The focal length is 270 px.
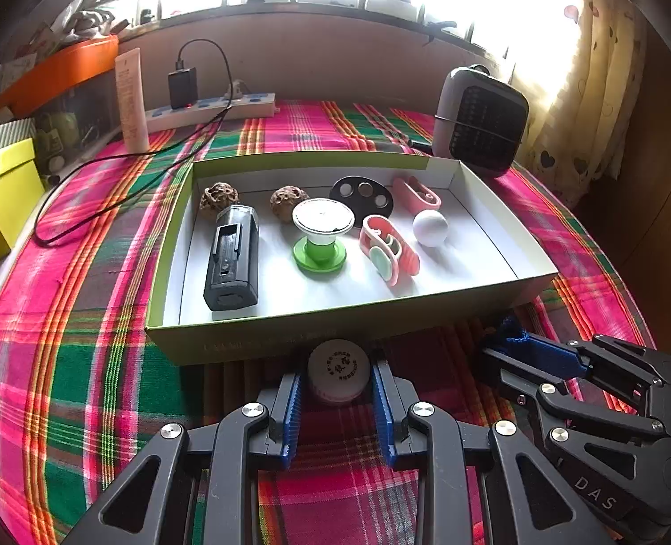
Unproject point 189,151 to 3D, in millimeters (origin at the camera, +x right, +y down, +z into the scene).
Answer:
(-171, -144, 268)

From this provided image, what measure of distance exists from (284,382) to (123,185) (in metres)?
0.273

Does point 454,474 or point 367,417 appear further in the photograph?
point 367,417

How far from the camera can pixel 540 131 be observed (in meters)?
0.532

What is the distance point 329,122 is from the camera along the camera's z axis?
364 millimetres

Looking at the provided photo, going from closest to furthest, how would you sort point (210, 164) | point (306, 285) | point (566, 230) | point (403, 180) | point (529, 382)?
point (529, 382) < point (306, 285) < point (210, 164) < point (403, 180) < point (566, 230)

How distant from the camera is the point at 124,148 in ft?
0.942

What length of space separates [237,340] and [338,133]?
0.314 meters

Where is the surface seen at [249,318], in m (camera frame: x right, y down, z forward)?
(-0.031, 0.017, 0.096)

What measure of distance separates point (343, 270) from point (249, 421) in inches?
4.36

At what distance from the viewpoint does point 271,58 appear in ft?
1.365

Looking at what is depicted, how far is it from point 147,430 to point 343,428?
94 millimetres

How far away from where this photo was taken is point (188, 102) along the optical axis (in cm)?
33.2

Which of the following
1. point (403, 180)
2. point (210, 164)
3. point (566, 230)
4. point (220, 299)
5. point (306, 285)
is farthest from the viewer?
point (566, 230)

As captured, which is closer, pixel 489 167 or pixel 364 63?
pixel 489 167

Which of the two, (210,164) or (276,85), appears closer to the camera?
(210,164)

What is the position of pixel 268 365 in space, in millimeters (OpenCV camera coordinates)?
(-32, 44, 123)

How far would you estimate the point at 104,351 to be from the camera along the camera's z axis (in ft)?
0.359

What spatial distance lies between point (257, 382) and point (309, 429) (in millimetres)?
33

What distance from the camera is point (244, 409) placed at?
76 mm

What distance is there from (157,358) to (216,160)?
0.472 feet

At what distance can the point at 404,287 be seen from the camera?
16.3cm

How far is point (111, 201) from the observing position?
0.195 metres
